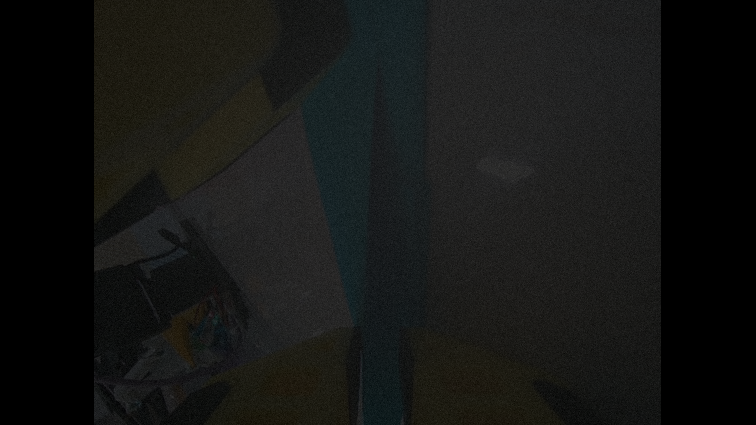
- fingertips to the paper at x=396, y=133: 57 millimetres
